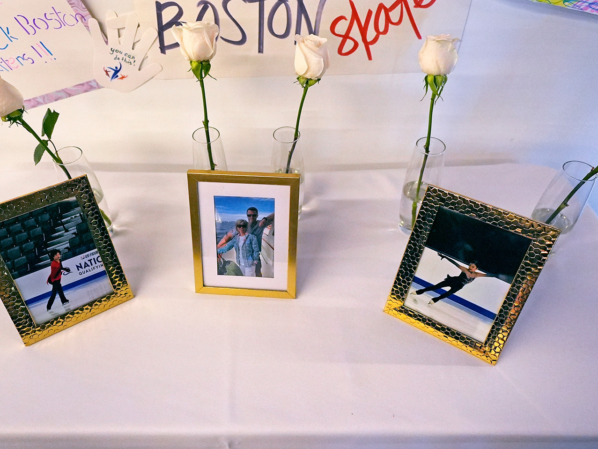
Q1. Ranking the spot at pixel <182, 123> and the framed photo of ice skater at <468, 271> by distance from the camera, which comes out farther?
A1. The farther one is the spot at pixel <182, 123>.

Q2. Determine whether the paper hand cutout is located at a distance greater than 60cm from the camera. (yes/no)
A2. Yes

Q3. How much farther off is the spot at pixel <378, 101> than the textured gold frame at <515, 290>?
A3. By about 26.5cm.

